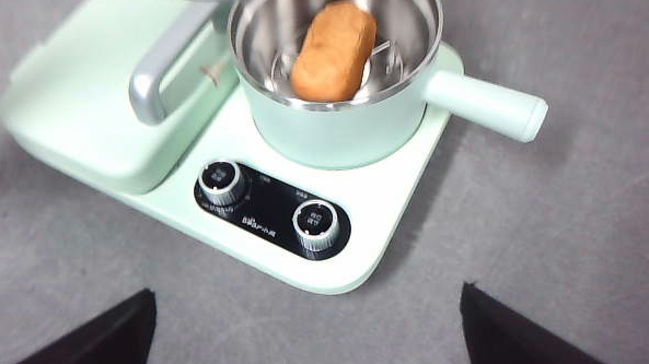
Which direction, left or right, aligns the end effector with the potato near (335, 50)? Answer: right
Along the gripper's forward direction, how far do the fingertips have left to the potato near (335, 50)? Answer: 26.3 centimetres
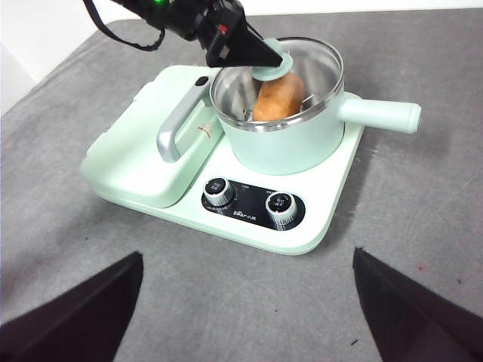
Which direction, left or right, aligns the end effector with the cooker near (423, 226)? Answer: right
Along the gripper's forward direction, how far do the fingertips have left to the orange-brown potato near (278, 96)? Answer: 29.7 centimetres
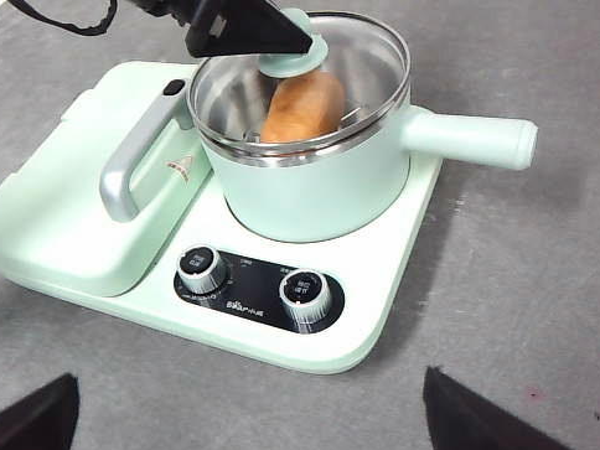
Which direction, left or right, aligns the end effector with the orange-brown potato near (303, 107)? Answer: right
Along the gripper's forward direction, how far do the fingertips have left to the orange-brown potato near (303, 107)? Answer: 30.1 centimetres
